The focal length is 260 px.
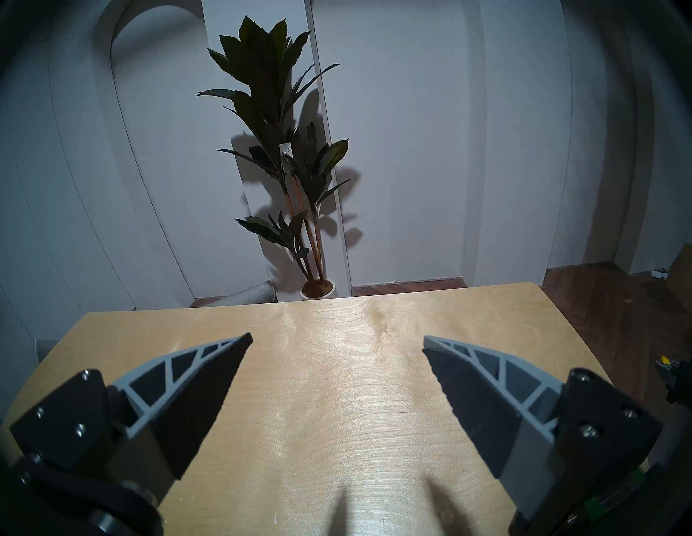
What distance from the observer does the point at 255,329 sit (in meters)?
0.524

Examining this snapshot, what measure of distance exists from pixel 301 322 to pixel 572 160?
6.253 feet

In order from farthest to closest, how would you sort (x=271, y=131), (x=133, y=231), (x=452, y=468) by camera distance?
(x=133, y=231)
(x=271, y=131)
(x=452, y=468)

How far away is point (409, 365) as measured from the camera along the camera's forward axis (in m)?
0.401

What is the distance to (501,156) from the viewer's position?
124.2 centimetres

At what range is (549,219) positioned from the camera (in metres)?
1.377

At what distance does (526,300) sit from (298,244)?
1.124 meters

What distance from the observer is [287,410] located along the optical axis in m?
0.364

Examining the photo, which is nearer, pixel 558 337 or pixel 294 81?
pixel 558 337

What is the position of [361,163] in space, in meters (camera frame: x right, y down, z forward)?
(0.124, -0.598, 1.507)

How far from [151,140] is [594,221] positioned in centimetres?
301.3

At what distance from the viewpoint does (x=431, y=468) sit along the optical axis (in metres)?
0.270

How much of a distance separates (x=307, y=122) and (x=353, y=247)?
0.835m

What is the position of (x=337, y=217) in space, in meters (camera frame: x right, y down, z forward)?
(-0.012, -0.277, 1.485)

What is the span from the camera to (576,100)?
3.917ft

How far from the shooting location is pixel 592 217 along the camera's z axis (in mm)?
1524

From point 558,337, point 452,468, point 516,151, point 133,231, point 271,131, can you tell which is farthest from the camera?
point 133,231

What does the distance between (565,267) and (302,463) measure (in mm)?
2216

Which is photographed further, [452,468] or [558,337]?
[558,337]

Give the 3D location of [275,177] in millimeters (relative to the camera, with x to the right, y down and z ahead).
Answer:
(-311, -435, 1257)

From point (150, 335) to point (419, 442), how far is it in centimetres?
58.6

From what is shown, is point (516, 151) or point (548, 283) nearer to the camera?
point (516, 151)

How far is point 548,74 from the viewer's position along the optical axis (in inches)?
39.75
